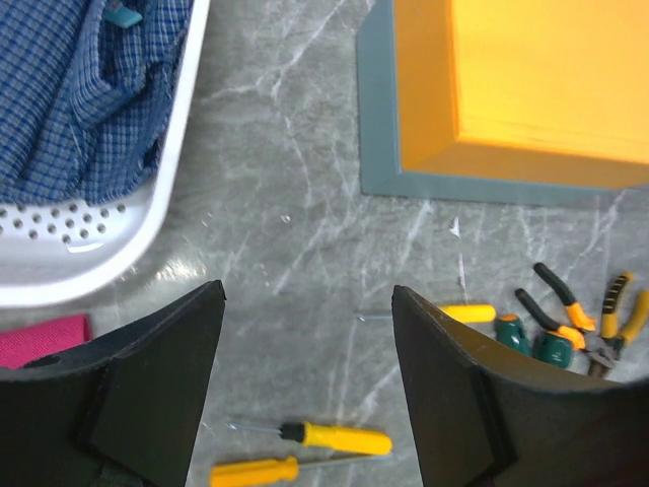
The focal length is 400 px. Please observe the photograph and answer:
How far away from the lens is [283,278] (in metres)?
0.343

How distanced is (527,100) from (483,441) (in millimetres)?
253

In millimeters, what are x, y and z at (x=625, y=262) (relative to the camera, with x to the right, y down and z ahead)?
(367, 20, 477)

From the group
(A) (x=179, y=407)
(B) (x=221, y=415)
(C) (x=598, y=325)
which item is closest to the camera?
(A) (x=179, y=407)

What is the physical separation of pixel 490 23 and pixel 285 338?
0.905 feet

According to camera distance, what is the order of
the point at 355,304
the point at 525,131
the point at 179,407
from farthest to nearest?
the point at 355,304 → the point at 525,131 → the point at 179,407

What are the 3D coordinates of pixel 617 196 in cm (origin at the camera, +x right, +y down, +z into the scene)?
(36.3, -6.1, 48.5)

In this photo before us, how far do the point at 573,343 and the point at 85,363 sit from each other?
1.536ft

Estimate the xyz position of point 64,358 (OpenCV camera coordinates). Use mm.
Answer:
(-51, 22, 78)

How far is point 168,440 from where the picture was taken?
9.9cm

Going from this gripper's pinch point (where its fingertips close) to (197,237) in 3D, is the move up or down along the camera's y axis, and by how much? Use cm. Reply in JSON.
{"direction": "up", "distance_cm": 2.4}

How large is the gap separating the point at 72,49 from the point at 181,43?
0.245ft

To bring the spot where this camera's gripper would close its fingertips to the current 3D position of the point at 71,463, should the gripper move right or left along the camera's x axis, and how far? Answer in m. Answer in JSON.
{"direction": "left", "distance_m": 0.036}

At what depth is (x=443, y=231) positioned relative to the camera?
1.309 feet

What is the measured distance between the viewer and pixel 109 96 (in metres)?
0.249

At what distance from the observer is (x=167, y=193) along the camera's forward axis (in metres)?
0.237

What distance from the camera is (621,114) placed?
28.6 centimetres

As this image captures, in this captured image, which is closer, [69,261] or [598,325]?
[69,261]

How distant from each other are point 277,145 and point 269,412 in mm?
229

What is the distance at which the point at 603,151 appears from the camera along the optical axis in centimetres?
27.4

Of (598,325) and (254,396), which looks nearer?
(254,396)

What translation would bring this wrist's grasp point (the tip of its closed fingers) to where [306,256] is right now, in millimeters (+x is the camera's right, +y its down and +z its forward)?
(-9, -9, 202)

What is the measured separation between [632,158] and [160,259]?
36.0 centimetres

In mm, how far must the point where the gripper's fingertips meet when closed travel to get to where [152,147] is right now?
183

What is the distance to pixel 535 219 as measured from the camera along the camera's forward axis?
440mm

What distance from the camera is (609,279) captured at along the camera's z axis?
0.466 metres
